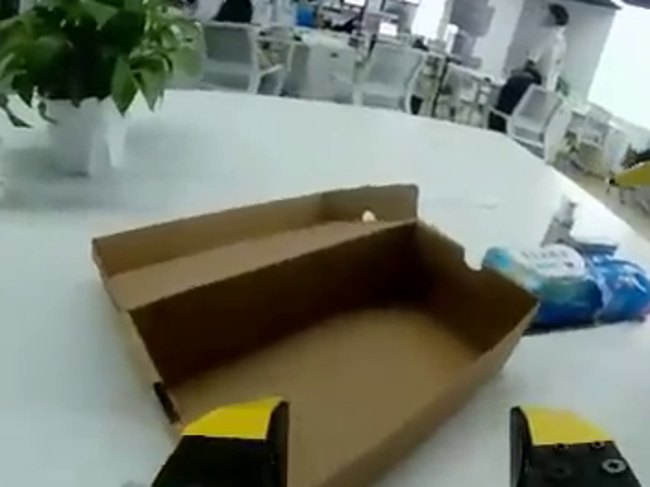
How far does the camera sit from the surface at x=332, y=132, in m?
about 0.879 m

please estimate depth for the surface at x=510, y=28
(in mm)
about 5325 mm

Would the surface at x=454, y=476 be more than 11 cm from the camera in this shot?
yes

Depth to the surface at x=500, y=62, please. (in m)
about 5.542 m

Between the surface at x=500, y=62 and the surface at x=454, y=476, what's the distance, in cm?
about 677.1 cm

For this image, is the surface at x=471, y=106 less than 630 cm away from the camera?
yes

